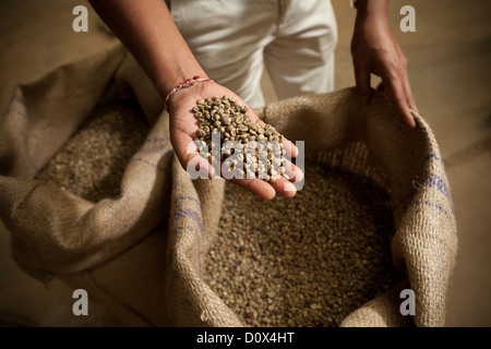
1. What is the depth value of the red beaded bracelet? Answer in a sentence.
The camera is separated from the red beaded bracelet by 24.2 inches.
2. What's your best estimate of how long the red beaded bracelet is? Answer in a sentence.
The object referred to as the red beaded bracelet is roughly 2.4 inches long.
